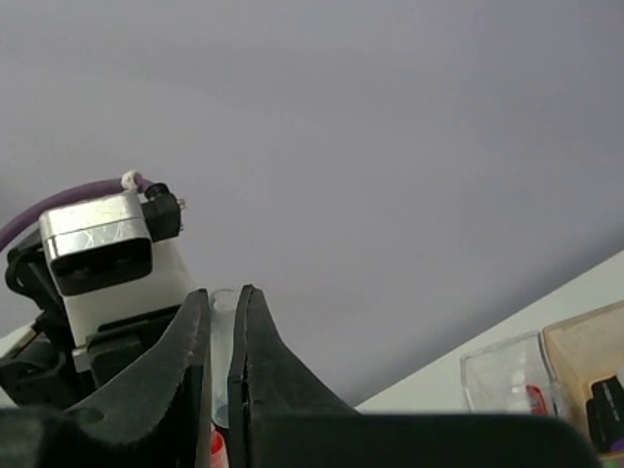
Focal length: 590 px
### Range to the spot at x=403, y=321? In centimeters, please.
Approximately 74.1 centimeters.

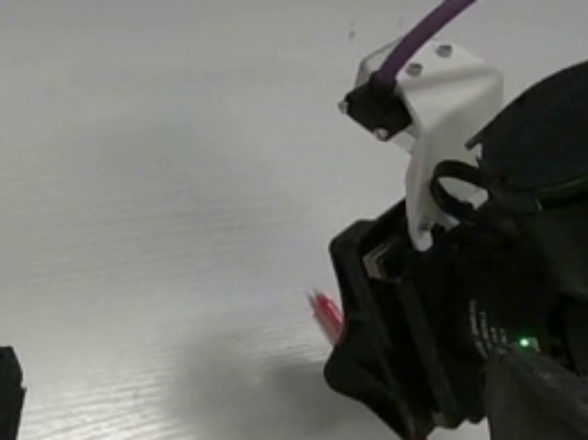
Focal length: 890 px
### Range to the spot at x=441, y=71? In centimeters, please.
Approximately 34.2 centimeters.

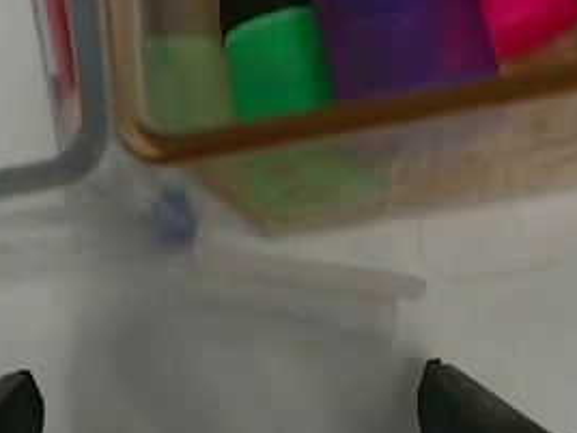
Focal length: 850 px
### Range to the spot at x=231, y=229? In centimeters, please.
Approximately 16.1 centimeters.

